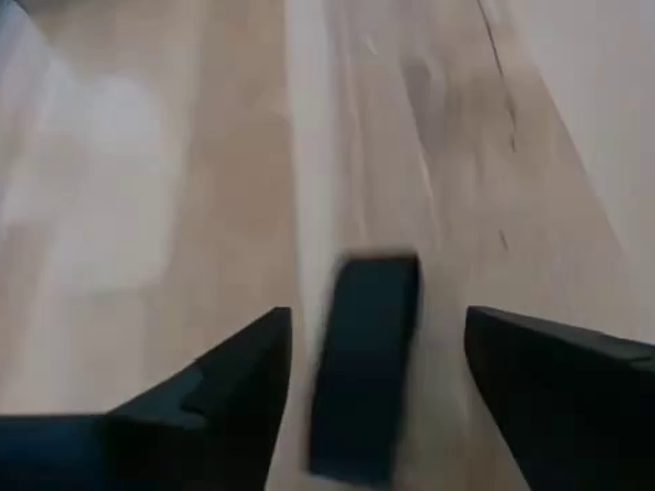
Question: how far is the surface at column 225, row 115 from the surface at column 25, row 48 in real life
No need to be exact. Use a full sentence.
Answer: The surface at column 225, row 115 lies at a distance from the surface at column 25, row 48 of about 16cm.

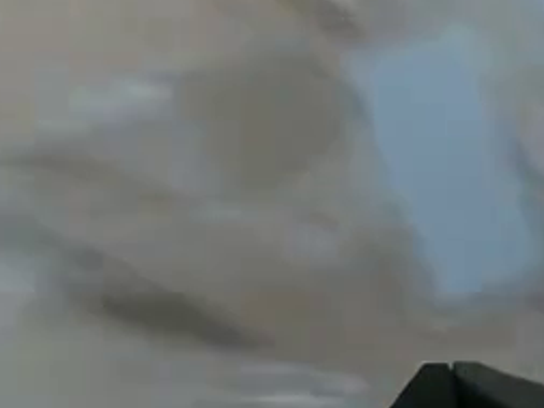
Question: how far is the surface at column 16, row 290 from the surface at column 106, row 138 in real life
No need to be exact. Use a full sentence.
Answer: The surface at column 16, row 290 lies at a distance from the surface at column 106, row 138 of about 3cm.

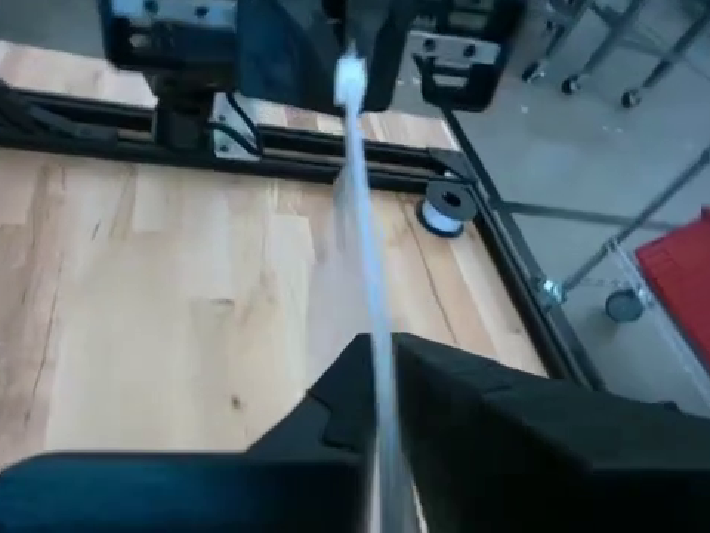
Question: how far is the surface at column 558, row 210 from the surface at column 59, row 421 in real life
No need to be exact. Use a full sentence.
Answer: The surface at column 558, row 210 lies at a distance from the surface at column 59, row 421 of about 223cm.

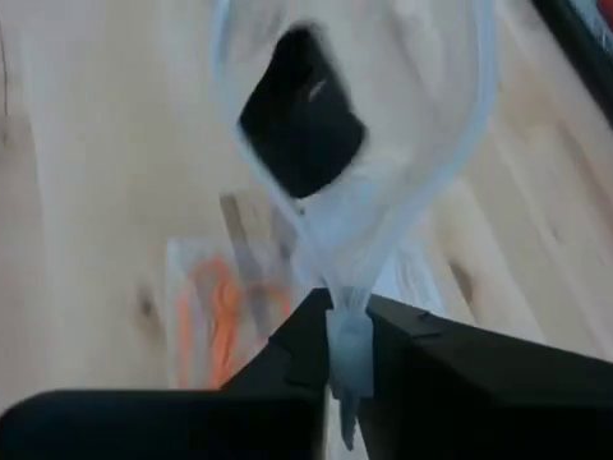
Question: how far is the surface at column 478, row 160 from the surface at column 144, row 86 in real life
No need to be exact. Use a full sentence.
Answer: The surface at column 478, row 160 lies at a distance from the surface at column 144, row 86 of about 24cm.

